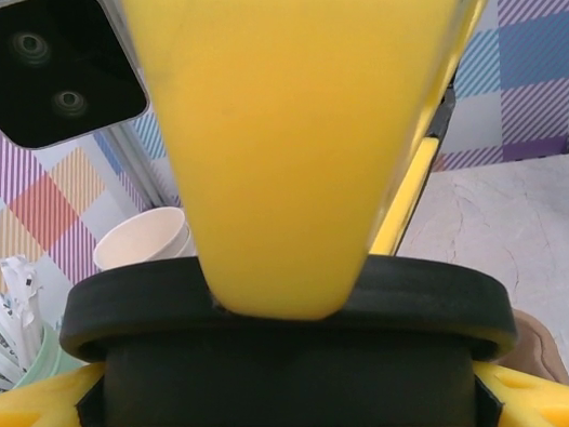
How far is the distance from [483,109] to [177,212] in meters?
0.485

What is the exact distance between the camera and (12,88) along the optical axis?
11.5 cm

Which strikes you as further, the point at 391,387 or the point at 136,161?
the point at 136,161

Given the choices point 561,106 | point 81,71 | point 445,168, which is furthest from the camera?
point 445,168

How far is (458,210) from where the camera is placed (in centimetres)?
54.2

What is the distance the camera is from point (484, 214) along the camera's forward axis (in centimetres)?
52.0

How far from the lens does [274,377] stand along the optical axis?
6.5 centimetres

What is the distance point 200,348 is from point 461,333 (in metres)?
0.042

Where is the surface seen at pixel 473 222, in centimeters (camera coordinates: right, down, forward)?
(23.0, 1.1, 51.5)

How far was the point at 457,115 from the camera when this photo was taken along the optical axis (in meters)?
0.646

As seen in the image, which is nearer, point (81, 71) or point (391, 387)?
point (391, 387)

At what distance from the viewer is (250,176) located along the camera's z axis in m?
0.045

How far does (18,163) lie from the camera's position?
2.010 ft

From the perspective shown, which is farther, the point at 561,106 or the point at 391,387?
the point at 561,106

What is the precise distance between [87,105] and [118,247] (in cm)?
26.7

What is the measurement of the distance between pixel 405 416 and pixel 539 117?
68.0 cm

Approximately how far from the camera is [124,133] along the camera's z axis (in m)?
0.784

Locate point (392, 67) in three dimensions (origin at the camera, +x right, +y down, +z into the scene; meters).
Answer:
(0.010, -0.013, 0.038)

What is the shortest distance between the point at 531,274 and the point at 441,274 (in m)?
0.426

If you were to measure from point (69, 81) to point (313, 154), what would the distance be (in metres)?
0.103

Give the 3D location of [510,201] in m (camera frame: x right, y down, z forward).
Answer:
(0.280, -0.015, 0.524)

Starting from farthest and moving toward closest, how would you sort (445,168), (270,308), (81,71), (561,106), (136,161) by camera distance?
(136,161) → (445,168) → (561,106) → (81,71) → (270,308)

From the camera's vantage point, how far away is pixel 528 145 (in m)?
0.646
